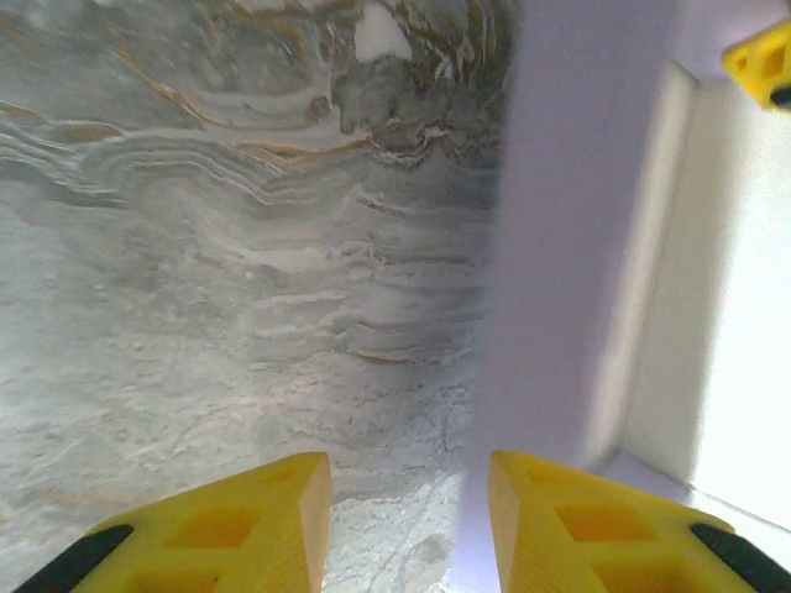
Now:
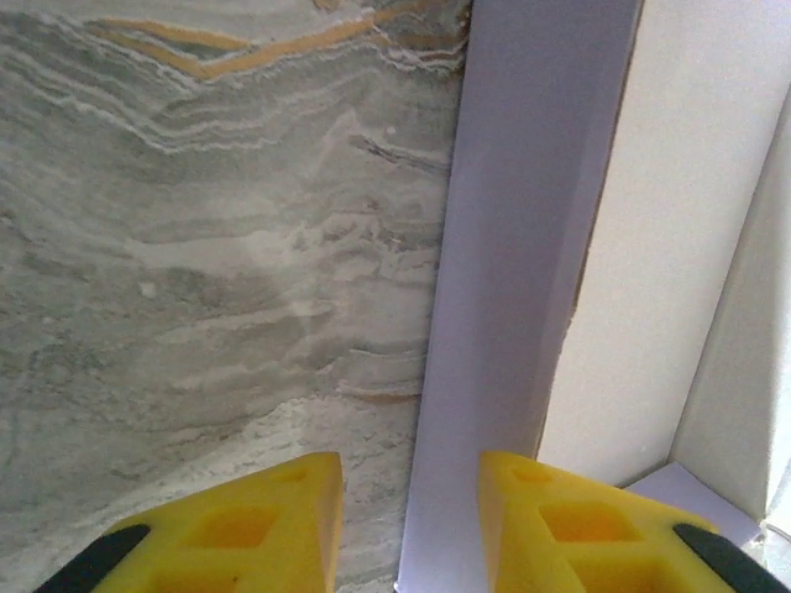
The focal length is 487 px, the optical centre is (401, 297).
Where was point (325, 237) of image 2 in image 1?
[343, 253]
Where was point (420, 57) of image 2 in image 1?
[397, 156]
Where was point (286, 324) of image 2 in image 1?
[319, 303]
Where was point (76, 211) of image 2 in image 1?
[221, 232]
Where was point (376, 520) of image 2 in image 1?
[371, 451]
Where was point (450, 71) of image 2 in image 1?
[414, 163]
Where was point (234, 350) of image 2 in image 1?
[290, 316]
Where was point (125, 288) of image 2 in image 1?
[238, 274]
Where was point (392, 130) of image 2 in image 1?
[381, 195]
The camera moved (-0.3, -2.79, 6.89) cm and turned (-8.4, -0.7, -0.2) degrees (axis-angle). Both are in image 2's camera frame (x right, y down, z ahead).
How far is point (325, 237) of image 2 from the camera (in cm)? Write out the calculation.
In image 1: (343, 253)
Lens distortion: small
Without the rotation = (343, 253) rotated by (8.4, 0.7, 0.2) degrees = (348, 179)
Disparity in y = 179 - 237 = -58 px
Pixels from centre = 179 - 297 = -118 px
Depth = (focal length * move down - pixels from centre * move ahead) / disparity = (487 * (-2.79) - (-118) * 6.89) / (-58) = (-1358.73 - (-813.02)) / (-58) = -545.71 / (-58) = 9.4 cm
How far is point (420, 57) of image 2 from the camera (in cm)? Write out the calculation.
In image 1: (397, 156)
Lens distortion: small
Without the rotation = (397, 156) rotated by (8.4, 0.7, 0.2) degrees = (404, 75)
Disparity in y = 75 - 57 = 18 px
Pixels from centre = 75 - 297 = -222 px
Depth = (focal length * move down - pixels from centre * move ahead) / disparity = (487 * (-2.79) - (-222) * 6.89) / 18 = (-1358.73 - (-1529.58)) / 18 = 170.85 / 18 = 9.5 cm
